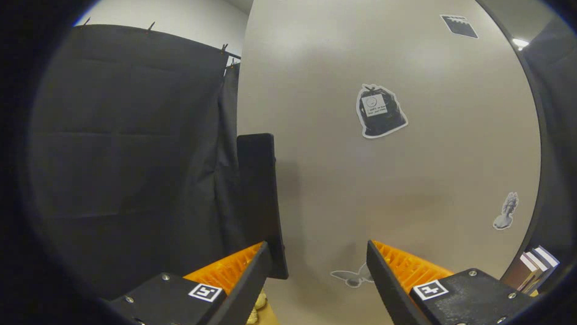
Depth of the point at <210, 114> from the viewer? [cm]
104.6 cm
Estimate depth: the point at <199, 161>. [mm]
966 mm
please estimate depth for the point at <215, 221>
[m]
0.955 m
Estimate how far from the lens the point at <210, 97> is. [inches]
41.6 in
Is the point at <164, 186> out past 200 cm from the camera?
No
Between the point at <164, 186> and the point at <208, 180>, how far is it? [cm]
24.0 cm
